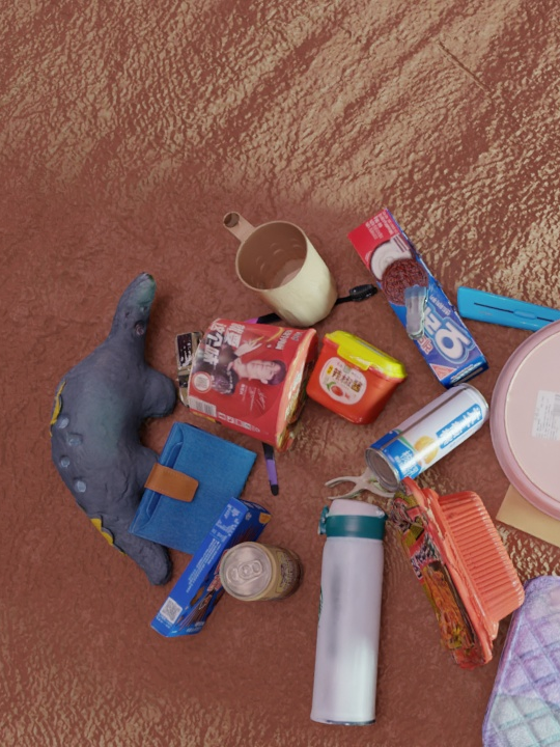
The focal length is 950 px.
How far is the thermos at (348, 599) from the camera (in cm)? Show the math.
Edge pixels: (353, 499), (343, 724)
True span across the view ≈ 23.5 cm
Span in the image = √((353 − 343)² + (724 − 499)²) = 225 px
Distance = focal length × true span / span in the image = 950 × 23.5 / 225 = 99.2 cm
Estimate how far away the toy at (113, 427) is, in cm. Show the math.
Edge pixels: (149, 273), (139, 567)
True span across the view ≈ 33.3 cm
Span in the image = √((149 − 139)² + (567 − 273)²) = 294 px
Distance = focal length × true span / span in the image = 950 × 33.3 / 294 = 107.6 cm
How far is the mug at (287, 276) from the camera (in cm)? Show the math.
Edge pixels: (233, 211), (311, 326)
True span across the view ≈ 15.5 cm
Span in the image = √((311 − 233)² + (326 − 211)²) = 139 px
Distance = focal length × true span / span in the image = 950 × 15.5 / 139 = 105.9 cm
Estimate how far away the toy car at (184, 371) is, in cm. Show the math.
Edge pixels: (195, 331), (181, 402)
True span across the view ≈ 8.4 cm
Span in the image = √((195 − 181)² + (402 − 331)²) = 72 px
Distance = focal length × true span / span in the image = 950 × 8.4 / 72 = 110.8 cm
